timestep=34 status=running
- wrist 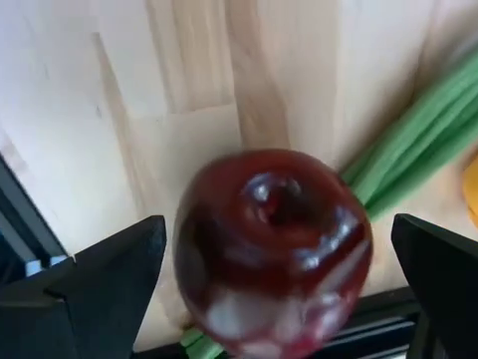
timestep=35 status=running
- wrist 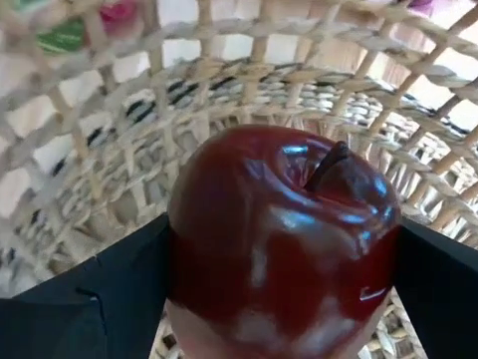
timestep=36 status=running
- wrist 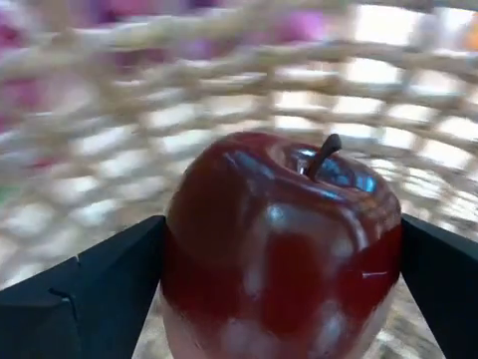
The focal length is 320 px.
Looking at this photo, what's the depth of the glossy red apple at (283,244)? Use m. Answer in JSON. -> {"result_m": 0.078}
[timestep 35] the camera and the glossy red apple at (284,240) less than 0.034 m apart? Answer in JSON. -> {"result": false}
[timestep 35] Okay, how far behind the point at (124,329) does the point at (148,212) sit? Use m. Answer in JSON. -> {"result_m": 0.123}
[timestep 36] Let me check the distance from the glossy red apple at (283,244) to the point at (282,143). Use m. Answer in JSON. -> {"result_m": 0.034}
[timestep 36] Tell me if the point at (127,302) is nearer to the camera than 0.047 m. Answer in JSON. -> {"result": false}
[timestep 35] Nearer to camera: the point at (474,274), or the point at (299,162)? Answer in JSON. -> {"result": "point at (474,274)"}
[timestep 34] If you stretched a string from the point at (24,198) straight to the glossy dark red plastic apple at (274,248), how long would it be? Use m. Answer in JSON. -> {"result_m": 0.118}
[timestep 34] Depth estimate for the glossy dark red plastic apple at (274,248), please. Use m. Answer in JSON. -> {"result_m": 0.095}
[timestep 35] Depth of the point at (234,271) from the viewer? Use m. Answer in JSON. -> {"result_m": 0.079}
